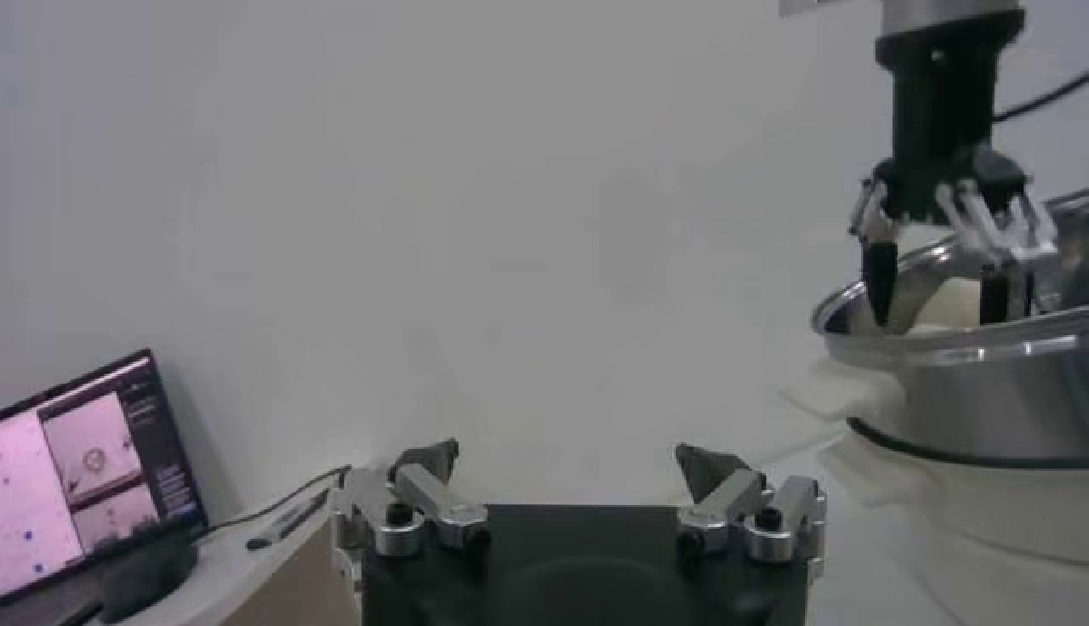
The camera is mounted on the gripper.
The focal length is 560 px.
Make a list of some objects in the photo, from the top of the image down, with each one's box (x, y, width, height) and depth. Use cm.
stainless steel pot: [812, 191, 277, 277], 25.7 cm
laptop: [0, 349, 208, 277], 76.4 cm
gray pen: [245, 490, 83, 61], 56.1 cm

